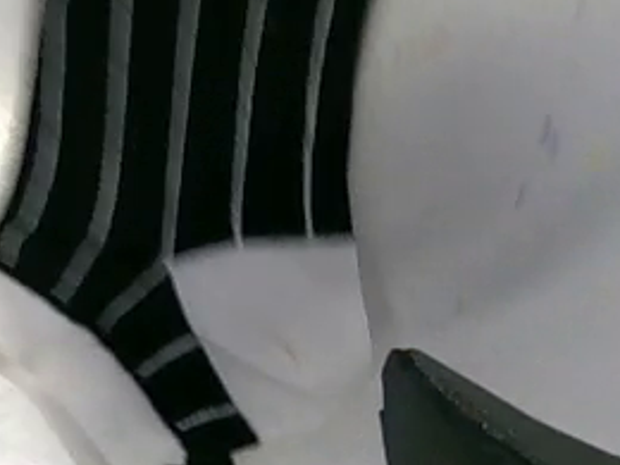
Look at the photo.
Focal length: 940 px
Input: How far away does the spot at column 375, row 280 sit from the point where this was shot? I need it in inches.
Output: Approximately 9 in.
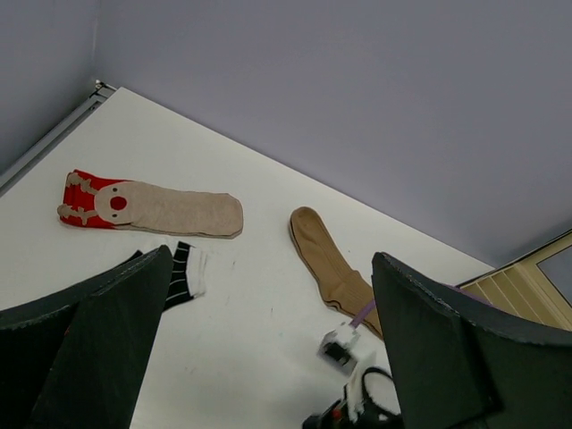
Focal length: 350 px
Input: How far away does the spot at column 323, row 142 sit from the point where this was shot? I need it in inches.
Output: Approximately 26 in.
